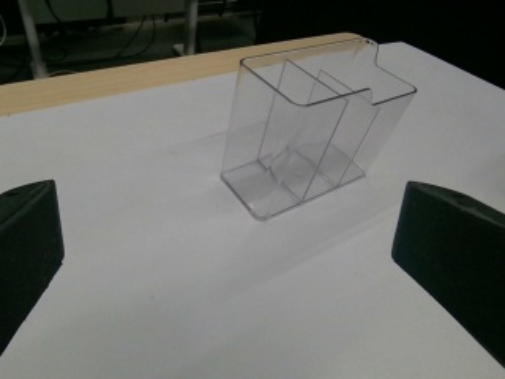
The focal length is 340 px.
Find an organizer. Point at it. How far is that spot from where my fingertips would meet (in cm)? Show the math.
Where the fingertips would meet: at (236, 195), depth ≈ 11.2 cm
Organizer: at (319, 103), depth ≈ 19.4 cm
Forward = object depth - fingertip depth = 19.4 - 11.2 = 8.2 cm
Right of the fingertips ≈ 5.5 cm
Down from the fingertips ≈ -5.1 cm
Distance = √(forward² + right² + down²) = √(8.2² + 5.5² + (-5.1)²) = 11.1 cm
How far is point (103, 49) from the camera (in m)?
1.800
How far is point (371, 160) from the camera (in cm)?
29.3
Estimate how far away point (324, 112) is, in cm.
20.3
